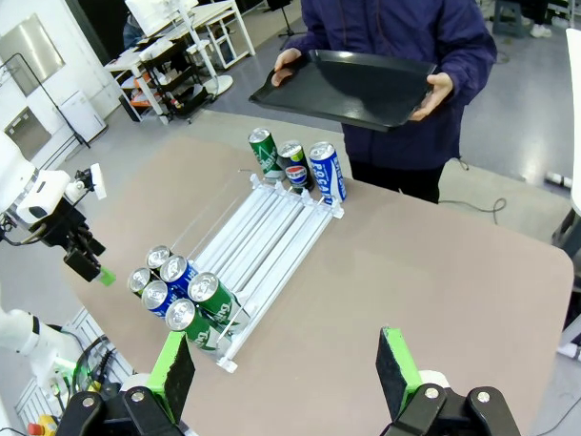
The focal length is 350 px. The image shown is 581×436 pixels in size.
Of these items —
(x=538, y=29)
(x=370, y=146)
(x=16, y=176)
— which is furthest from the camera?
(x=538, y=29)

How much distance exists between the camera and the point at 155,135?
2790mm

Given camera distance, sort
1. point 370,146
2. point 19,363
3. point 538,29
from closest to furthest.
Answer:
point 370,146 → point 19,363 → point 538,29

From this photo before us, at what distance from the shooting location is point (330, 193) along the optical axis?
2.268 feet

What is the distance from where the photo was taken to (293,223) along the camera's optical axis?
749 mm

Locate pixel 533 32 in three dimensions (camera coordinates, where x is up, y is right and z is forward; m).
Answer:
(1.729, 2.245, 2.306)

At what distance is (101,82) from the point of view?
339.7 cm

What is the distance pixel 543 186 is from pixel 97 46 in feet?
13.992

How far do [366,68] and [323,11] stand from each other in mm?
167

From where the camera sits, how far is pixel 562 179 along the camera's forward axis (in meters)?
1.374

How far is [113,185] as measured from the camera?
2561 mm

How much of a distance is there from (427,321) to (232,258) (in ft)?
1.442

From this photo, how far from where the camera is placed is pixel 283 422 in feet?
1.636

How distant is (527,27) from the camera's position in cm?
232.8

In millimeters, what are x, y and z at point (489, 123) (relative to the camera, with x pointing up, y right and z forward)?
(591, 1225, 1857)

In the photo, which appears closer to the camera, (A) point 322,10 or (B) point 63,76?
(A) point 322,10

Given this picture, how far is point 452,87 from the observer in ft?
1.723

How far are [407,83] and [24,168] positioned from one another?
24.21 inches

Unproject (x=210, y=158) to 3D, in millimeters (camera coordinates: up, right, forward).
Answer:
(191, -256, 1090)

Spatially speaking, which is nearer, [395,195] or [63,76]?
[395,195]

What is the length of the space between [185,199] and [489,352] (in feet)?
2.913

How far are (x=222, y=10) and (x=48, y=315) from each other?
2758 millimetres
